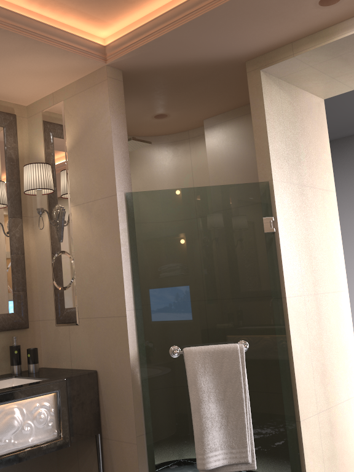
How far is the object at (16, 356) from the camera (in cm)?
308.8
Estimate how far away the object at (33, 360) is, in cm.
308.5
